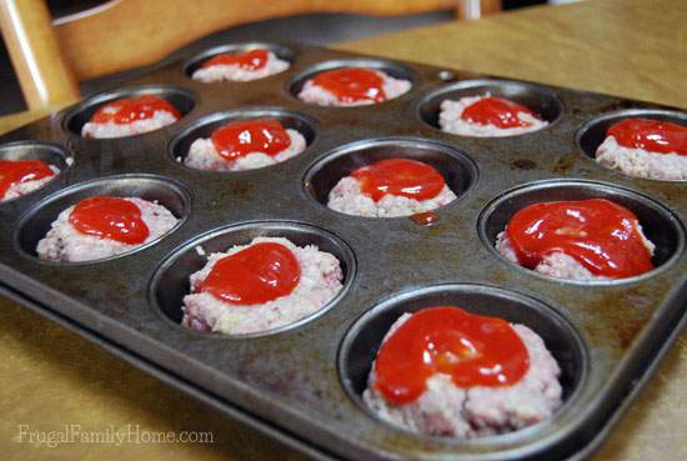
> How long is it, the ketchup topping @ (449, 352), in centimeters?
4.4 cm
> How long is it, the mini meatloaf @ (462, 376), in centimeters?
5.5 cm
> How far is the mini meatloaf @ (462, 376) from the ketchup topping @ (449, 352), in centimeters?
0.8 cm
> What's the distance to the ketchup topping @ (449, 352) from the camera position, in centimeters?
32.5 cm
